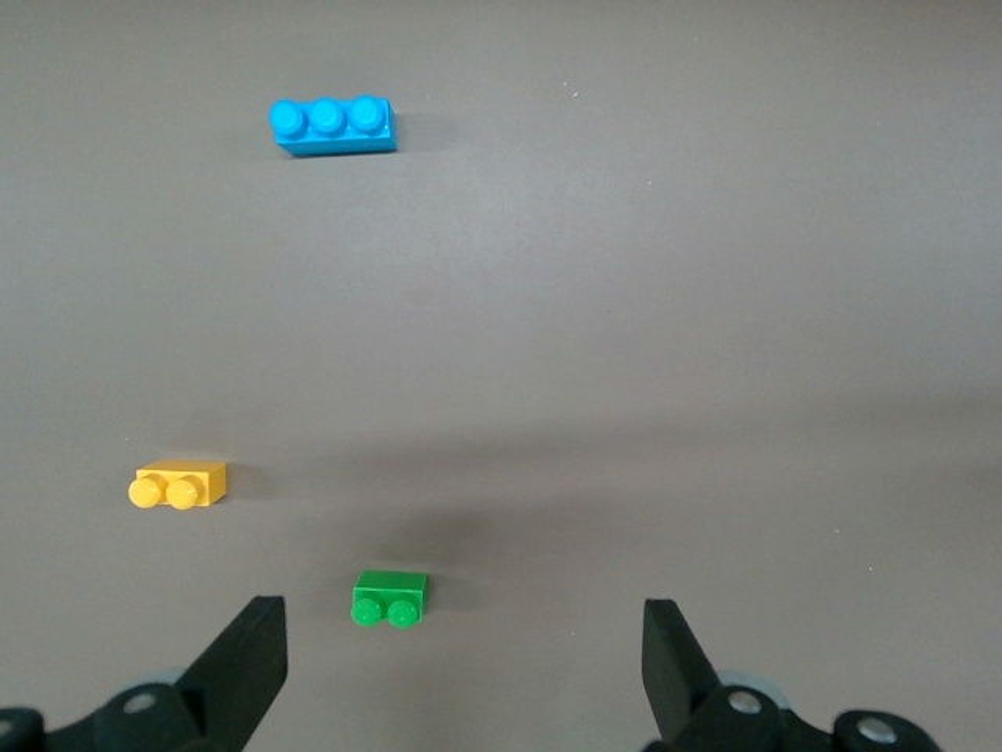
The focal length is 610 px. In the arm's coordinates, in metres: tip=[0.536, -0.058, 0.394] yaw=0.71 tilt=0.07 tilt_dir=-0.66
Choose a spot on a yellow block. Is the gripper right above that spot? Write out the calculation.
Yellow block: pixel (185, 484)
Going straight down, the gripper lands at: (488, 382)
Gap right in the image ~ -0.260 m
Gap up in the image ~ -0.074 m
Image right, in the arm's axes = (cos(yaw), sin(yaw)) = (cos(0.71), sin(0.71)) = (0.758, 0.652)
Image up, in the arm's axes = (-sin(yaw), cos(yaw)) = (-0.652, 0.758)
Move = gap right * image right + gap up * image up = -0.260 * (0.758, 0.652) + (-0.074) * (-0.652, 0.758) = (-0.149, -0.226) m
Target = tip + move = (0.536, -0.058) + (-0.149, -0.226) = (0.387, -0.284) m
Distance to move = sqrt((-0.149)**2 + (-0.226)**2) = 0.271 m
Lined up (within 0.02 m)? 0.271 >= 0.02, so no
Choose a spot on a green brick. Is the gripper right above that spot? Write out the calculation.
Green brick: pixel (392, 596)
Going straight down, the gripper lands at: (488, 382)
Gap right in the image ~ -0.090 m
Gap up in the image ~ -0.183 m
Image right, in the arm's axes = (cos(yaw), sin(yaw)) = (cos(0.71), sin(0.71)) = (0.758, 0.652)
Image up, in the arm's axes = (-sin(yaw), cos(yaw)) = (-0.652, 0.758)
Move = gap right * image right + gap up * image up = -0.090 * (0.758, 0.652) + (-0.183) * (-0.652, 0.758) = (0.051, -0.197) m
Target = tip + move = (0.536, -0.058) + (0.051, -0.197) = (0.587, -0.255) m
Distance to move = sqrt(0.051**2 + (-0.197)**2) = 0.203 m
Lined up (within 0.02 m)? 0.203 >= 0.02, so no
